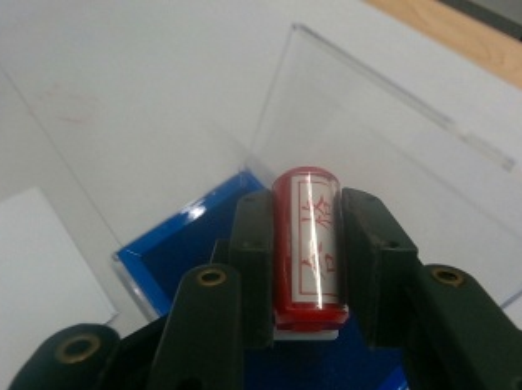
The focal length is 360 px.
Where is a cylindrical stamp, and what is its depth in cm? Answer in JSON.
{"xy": [311, 309], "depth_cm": 8.5}
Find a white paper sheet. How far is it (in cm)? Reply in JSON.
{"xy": [10, 287], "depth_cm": 18.2}
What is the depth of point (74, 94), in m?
0.265
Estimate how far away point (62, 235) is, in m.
0.199
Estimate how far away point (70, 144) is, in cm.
23.8
